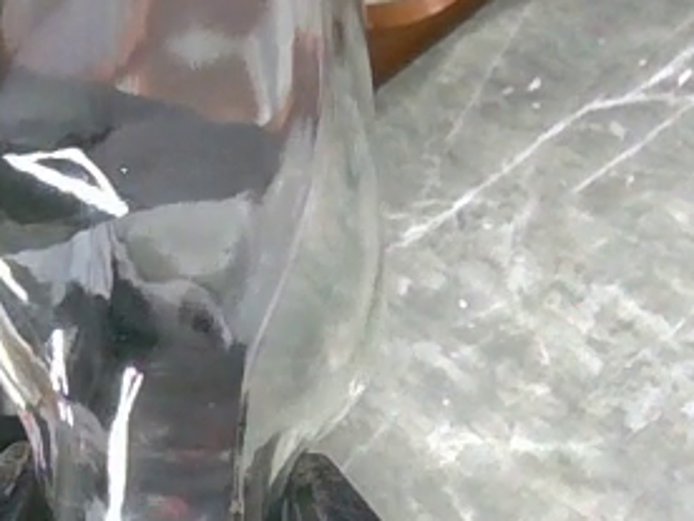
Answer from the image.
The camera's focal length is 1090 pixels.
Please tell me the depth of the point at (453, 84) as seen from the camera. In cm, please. ~53.3 cm
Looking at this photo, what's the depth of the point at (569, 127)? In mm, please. ~490 mm
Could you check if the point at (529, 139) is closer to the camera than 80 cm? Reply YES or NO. YES
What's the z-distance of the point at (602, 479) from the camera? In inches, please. ~17.4 in
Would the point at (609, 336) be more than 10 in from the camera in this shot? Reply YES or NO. YES
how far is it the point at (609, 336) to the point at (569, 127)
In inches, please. ~3.7 in
